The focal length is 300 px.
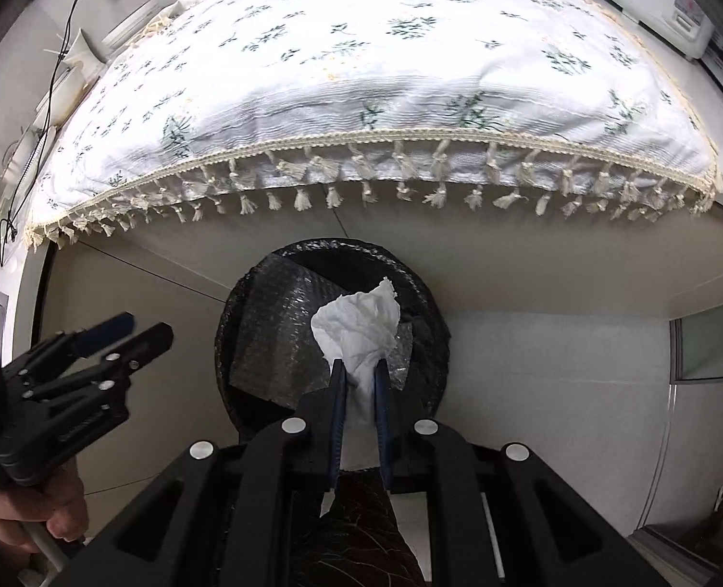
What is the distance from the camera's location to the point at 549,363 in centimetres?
81.4

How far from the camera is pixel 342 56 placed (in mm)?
133

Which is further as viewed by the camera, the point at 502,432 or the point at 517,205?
the point at 502,432

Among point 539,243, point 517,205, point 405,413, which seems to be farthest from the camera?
point 539,243

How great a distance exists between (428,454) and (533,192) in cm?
22.2

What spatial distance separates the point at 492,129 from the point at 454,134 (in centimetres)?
2.4

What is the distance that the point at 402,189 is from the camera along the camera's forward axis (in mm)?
226

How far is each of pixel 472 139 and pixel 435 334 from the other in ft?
0.676

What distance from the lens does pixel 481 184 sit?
20.1cm

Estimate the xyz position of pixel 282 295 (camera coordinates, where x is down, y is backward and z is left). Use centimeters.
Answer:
(0.3, -38.0, 10.3)

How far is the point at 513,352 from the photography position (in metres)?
0.844

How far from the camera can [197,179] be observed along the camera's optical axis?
0.215 metres

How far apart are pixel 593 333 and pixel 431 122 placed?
103.2cm

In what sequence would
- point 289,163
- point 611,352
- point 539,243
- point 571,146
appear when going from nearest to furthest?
point 571,146, point 289,163, point 539,243, point 611,352

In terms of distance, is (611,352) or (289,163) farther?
(611,352)

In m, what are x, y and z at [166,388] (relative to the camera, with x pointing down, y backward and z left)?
(0.222, -0.559, 0.458)

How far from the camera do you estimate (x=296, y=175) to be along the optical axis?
8.31 inches

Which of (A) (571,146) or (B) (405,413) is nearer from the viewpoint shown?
(B) (405,413)

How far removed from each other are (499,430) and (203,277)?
3.211 ft

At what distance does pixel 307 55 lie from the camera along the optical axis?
0.148 m

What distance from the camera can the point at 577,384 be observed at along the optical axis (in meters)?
0.779

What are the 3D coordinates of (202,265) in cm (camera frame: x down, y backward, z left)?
(-6.3, -60.0, 35.9)

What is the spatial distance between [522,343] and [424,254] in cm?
64.2
